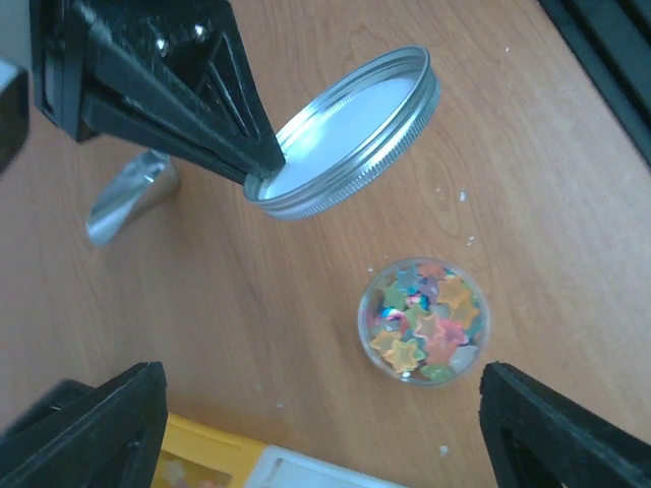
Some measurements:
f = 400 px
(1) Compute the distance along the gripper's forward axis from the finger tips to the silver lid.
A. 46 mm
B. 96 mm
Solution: B
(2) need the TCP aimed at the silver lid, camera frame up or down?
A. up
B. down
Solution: A
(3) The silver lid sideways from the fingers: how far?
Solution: Right: 7 mm.
